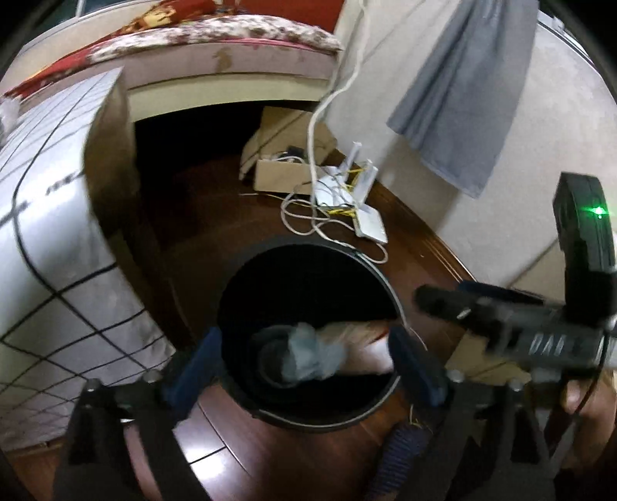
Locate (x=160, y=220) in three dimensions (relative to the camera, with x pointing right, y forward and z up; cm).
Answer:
(-40.0, 58.1, 11.9)

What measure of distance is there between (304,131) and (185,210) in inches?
21.55

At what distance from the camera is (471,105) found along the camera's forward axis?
0.318m

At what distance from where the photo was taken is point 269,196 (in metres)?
0.734

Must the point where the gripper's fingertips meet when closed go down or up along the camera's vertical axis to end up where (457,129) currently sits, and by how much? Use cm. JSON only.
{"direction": "up", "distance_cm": 32.5}

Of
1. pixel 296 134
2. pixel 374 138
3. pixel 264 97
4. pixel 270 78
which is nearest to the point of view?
pixel 270 78

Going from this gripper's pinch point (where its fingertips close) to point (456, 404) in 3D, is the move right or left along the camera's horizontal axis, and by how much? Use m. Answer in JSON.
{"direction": "right", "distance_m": 0.052}

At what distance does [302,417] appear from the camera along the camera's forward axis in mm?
195

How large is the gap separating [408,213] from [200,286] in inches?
27.04

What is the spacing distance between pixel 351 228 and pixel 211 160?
1.899 feet

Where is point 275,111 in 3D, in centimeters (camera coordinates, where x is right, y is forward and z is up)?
(-9.6, 75.3, 56.6)

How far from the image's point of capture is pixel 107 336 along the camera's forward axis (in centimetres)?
8.9

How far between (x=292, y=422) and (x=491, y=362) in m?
0.401

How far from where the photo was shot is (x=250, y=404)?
18.3cm

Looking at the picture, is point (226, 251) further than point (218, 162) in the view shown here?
No

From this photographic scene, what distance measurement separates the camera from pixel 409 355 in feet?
0.282

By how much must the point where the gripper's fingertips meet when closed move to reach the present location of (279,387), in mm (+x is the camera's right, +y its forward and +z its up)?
(-37, 232, -180)

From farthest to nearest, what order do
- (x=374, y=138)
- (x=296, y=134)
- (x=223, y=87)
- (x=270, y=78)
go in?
(x=296, y=134), (x=374, y=138), (x=270, y=78), (x=223, y=87)

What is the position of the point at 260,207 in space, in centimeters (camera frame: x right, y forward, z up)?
(-12.5, 69.8, 16.7)

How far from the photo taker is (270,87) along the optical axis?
604 mm

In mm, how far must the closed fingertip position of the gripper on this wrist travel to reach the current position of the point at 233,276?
155

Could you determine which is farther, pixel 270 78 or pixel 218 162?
pixel 218 162

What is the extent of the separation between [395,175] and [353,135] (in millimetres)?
234

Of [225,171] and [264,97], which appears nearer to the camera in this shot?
[264,97]

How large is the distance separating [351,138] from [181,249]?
0.728 m

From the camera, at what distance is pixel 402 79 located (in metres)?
0.540

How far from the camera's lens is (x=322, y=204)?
0.733 m
